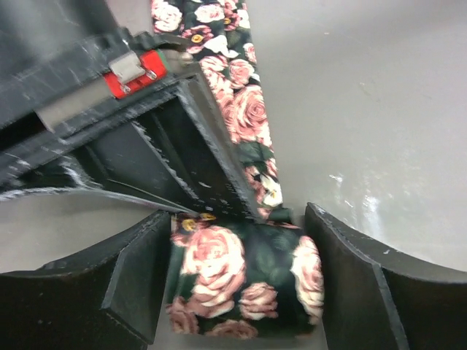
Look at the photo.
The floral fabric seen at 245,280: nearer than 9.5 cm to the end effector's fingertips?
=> yes
